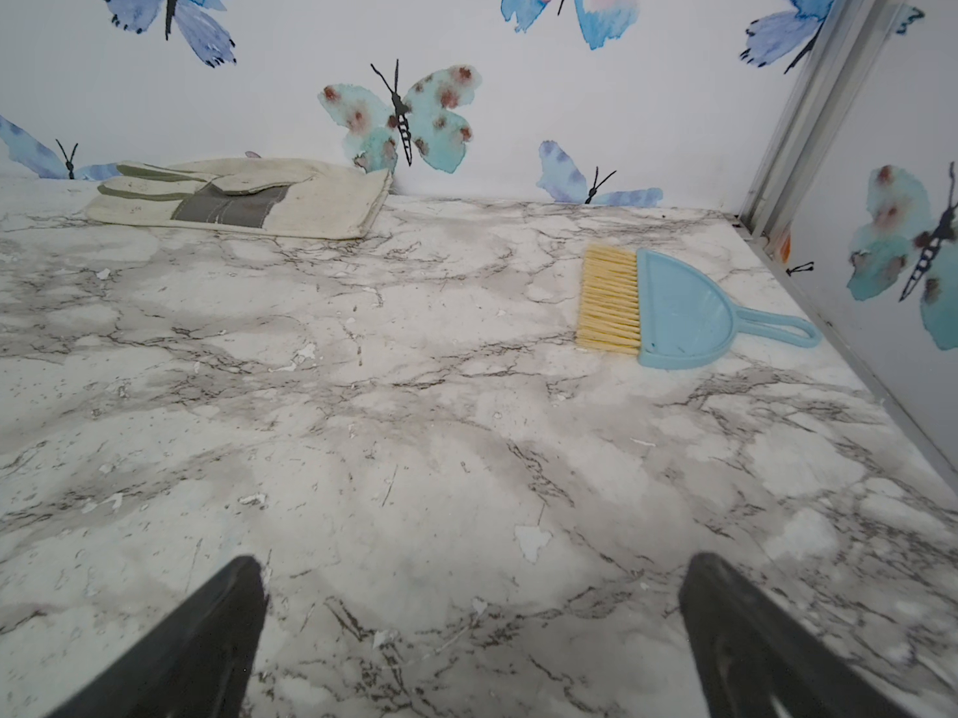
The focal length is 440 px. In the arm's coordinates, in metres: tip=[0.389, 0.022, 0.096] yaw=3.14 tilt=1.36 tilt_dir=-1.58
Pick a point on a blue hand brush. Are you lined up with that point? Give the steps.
Blue hand brush: pixel (673, 314)
Spot straight below the gripper: (455, 706)
Offset right in the picture ≈ 0.148 m
Offset up in the picture ≈ 0.206 m
Picture right, in the arm's axes = (cos(yaw), sin(yaw)) = (cos(3.14), sin(3.14)) = (-1.000, 0.002)
Picture up, in the arm's axes = (-sin(yaw), cos(yaw)) = (-0.002, -1.000)
Move = offset right · picture right + offset up · picture up = 0.148 · (-1.000, 0.002) + 0.206 · (-0.002, -1.000) = (-0.148, -0.206) m
Target = tip + move = (0.389, 0.022) + (-0.148, -0.206) = (0.241, -0.184) m
Length of the move = √((-0.148)² + (-0.206)²) = 0.254 m
Lined up (within 0.02 m)? 0.254 ≥ 0.02, so no
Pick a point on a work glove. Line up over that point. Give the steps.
Work glove: pixel (241, 199)
Spot straight below the gripper: (455, 706)
Offset right in the picture ≈ -0.205 m
Offset up in the picture ≈ 0.339 m
Picture right, in the arm's axes = (cos(yaw), sin(yaw)) = (cos(3.14), sin(3.14)) = (-1.000, 0.002)
Picture up, in the arm's axes = (-sin(yaw), cos(yaw)) = (-0.002, -1.000)
Move = offset right · picture right + offset up · picture up = -0.205 · (-1.000, 0.002) + 0.339 · (-0.002, -1.000) = (0.204, -0.339) m
Target = tip + move = (0.389, 0.022) + (0.204, -0.339) = (0.593, -0.317) m
Length of the move = √(0.204² + (-0.339)²) = 0.396 m
Lined up before the move (within 0.02 m)? 0.396 ≥ 0.02, so no
